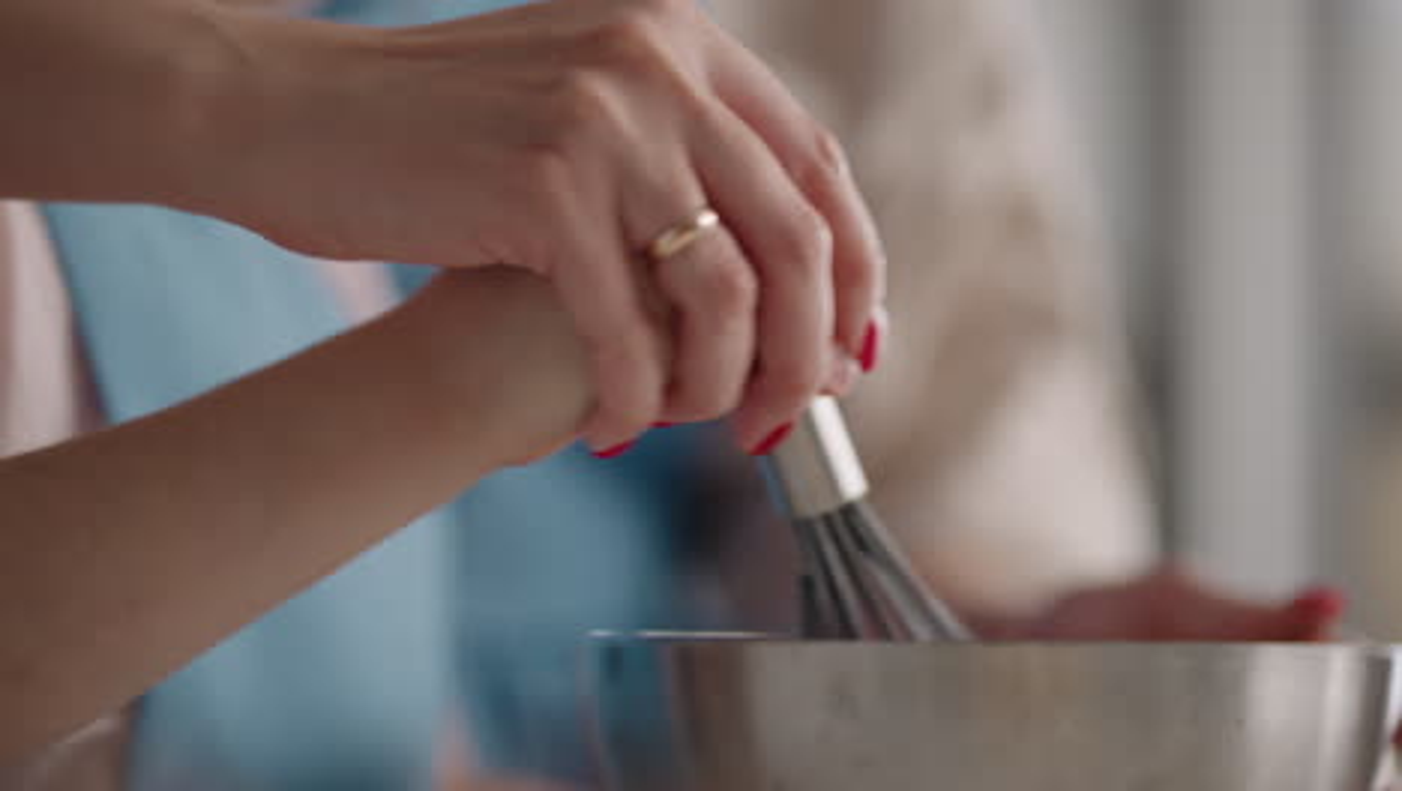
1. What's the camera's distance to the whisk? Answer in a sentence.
The estimated depth of the whisk from the camera is 64.1 cm.
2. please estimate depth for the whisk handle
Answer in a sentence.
The whisk handle appears at a camera distance of 62.9 cm.
